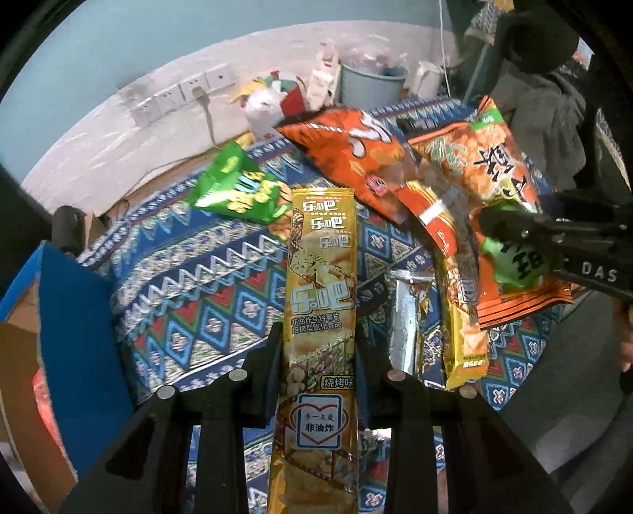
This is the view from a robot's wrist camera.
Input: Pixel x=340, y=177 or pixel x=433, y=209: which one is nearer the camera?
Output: Pixel x=433, y=209
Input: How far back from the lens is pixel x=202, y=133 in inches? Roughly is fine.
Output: 27 inches
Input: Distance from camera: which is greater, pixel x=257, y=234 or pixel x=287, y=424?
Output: Pixel x=257, y=234
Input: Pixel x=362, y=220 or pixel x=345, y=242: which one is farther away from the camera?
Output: Pixel x=362, y=220
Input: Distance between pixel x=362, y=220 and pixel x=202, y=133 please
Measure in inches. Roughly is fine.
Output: 29 inches
